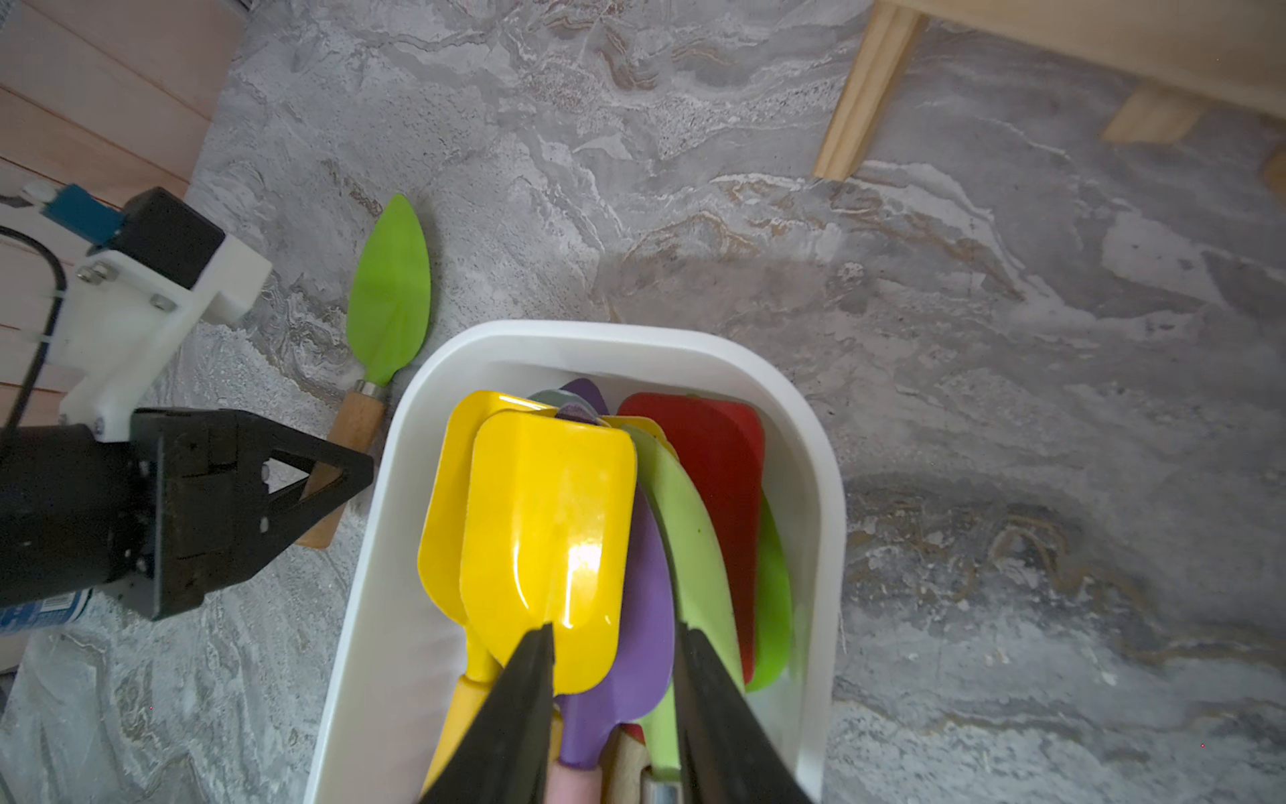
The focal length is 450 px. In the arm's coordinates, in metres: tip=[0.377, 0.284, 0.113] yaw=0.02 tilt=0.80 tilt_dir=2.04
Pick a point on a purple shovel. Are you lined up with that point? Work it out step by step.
Purple shovel: at (627, 693)
Spot straight below the gripper: (671, 619)
Gap right in the image ~ -0.015 m
Gap up in the image ~ -0.022 m
Image right, in the arm's axes = (cos(yaw), sin(yaw)) = (cos(0.02), sin(0.02)) = (1.000, 0.020)
Image up, in the arm's axes = (-sin(yaw), cos(yaw)) = (-0.020, 1.000)
Move = gap right * image right + gap up * image up = -0.015 * (1.000, 0.020) + (-0.022) * (-0.020, 1.000) = (-0.015, -0.022) m
Goal = tip + move = (0.377, 0.284) + (-0.015, -0.022) = (0.362, 0.262) m
Distance to move = sqrt((-0.015)**2 + (-0.022)**2) = 0.027 m
Lined up (within 0.02 m)? 0.027 >= 0.02, so no
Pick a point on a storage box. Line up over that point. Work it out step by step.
Storage box: at (399, 657)
Spot straight below the gripper: (671, 619)
Gap right in the image ~ -0.116 m
Gap up in the image ~ -0.026 m
Image right, in the arm's axes = (cos(yaw), sin(yaw)) = (cos(0.02), sin(0.02)) = (1.000, 0.020)
Image up, in the arm's axes = (-sin(yaw), cos(yaw)) = (-0.020, 1.000)
Move = gap right * image right + gap up * image up = -0.116 * (1.000, 0.020) + (-0.026) * (-0.020, 1.000) = (-0.115, -0.028) m
Goal = tip + move = (0.377, 0.284) + (-0.115, -0.028) = (0.262, 0.256) m
Distance to move = sqrt((-0.115)**2 + (-0.028)**2) = 0.118 m
Lined up to begin with (within 0.02 m)? 0.118 >= 0.02, so no
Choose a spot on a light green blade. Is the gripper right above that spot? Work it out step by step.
Light green blade: at (390, 283)
Spot straight below the gripper: (671, 619)
Gap right in the image ~ -0.194 m
Gap up in the image ~ 0.157 m
Image right, in the arm's axes = (cos(yaw), sin(yaw)) = (cos(0.02), sin(0.02)) = (1.000, 0.020)
Image up, in the arm's axes = (-sin(yaw), cos(yaw)) = (-0.020, 1.000)
Move = gap right * image right + gap up * image up = -0.194 * (1.000, 0.020) + 0.157 * (-0.020, 1.000) = (-0.197, 0.153) m
Goal = tip + move = (0.377, 0.284) + (-0.197, 0.153) = (0.180, 0.437) m
Distance to move = sqrt((-0.197)**2 + 0.153**2) = 0.249 m
Lined up (within 0.02 m)? 0.249 >= 0.02, so no
